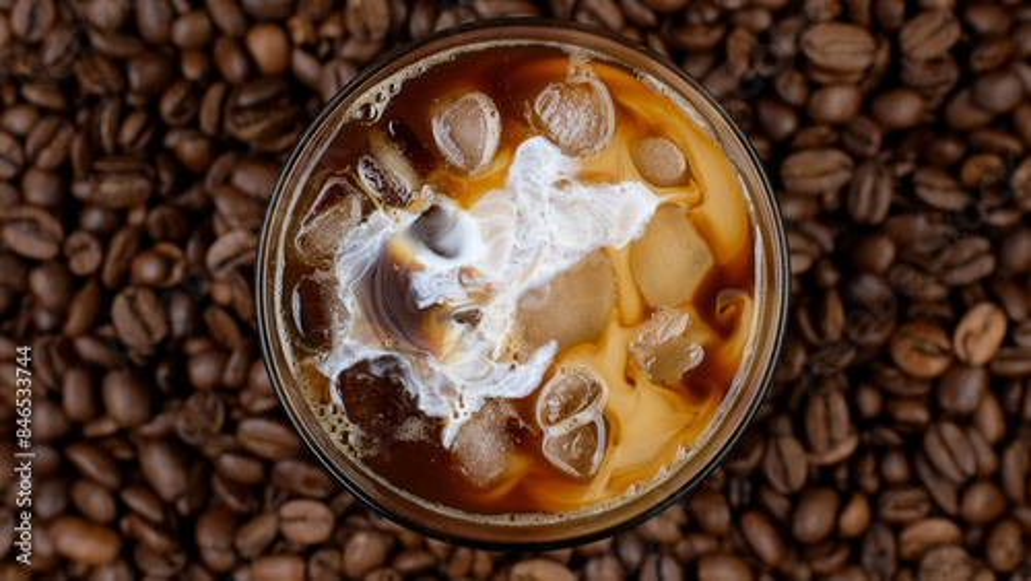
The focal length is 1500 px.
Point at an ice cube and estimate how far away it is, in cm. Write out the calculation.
Location: (574, 421)
Endpoints: (572, 367), (576, 476)
Size in pixels = √((576 - 572)² + (476 - 367)²) = 109 px
Real size ≈ 1.6 cm
Depth = focal length · real size / size in pixels = 1500 · 1.6 / 109 = 22.0 cm
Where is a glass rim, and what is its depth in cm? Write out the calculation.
Location: (753, 194)
Endpoints: (267, 215), (782, 338)
Size in pixels = √((782 - 267)² + (338 - 215)²) = 529 px
Real size ≈ 8.1 cm
Depth = focal length · real size / size in pixels = 1500 · 8.1 / 529 = 23.0 cm
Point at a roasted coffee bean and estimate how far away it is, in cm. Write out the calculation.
Location: (829, 427)
Endpoints: (827, 386), (832, 462)
Size in pixels = √((832 - 827)² + (462 - 386)²) = 76 px
Real size ≈ 1.3 cm
Depth = focal length · real size / size in pixels = 1500 · 1.3 / 76 = 25.7 cm
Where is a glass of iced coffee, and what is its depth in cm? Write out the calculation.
Location: (522, 285)
Endpoints: (312, 446), (728, 120)
Size in pixels = √((728 - 312)² + (446 - 120)²) = 529 px
Real size ≈ 7.9 cm
Depth = focal length · real size / size in pixels = 1500 · 7.9 / 529 = 22.4 cm
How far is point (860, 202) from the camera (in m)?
0.259
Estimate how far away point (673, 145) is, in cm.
22.6
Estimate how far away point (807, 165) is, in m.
0.259
